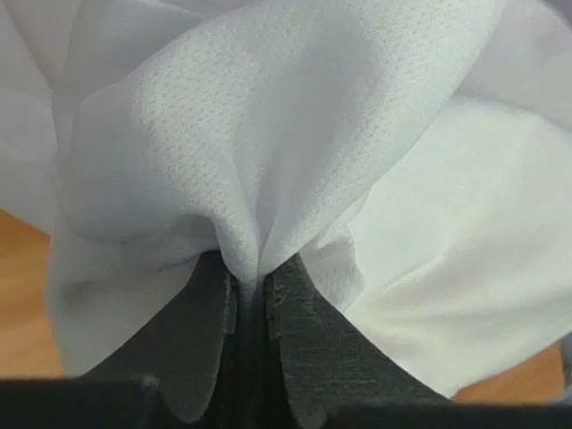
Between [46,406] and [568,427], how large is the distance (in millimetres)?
23

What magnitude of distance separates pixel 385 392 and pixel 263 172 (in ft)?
0.299

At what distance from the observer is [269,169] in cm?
12.3

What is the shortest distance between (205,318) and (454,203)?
0.619 feet

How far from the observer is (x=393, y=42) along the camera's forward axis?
117 millimetres

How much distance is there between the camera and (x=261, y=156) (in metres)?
0.123

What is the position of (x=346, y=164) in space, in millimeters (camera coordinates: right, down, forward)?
(10, -8, 120)

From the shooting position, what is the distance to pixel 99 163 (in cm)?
12.4

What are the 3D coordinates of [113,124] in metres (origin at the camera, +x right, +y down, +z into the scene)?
(-0.029, -0.015, 0.119)

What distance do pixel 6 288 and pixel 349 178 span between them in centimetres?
34.8

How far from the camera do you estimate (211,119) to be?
0.390 feet

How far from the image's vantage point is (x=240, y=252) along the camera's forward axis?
12.0cm

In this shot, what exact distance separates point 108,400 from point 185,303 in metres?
0.068

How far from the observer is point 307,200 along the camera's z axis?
4.74 inches

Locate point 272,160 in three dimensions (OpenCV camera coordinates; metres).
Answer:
(-0.002, -0.009, 0.123)

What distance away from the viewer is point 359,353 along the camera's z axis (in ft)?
0.282

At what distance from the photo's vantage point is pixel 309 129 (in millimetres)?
122
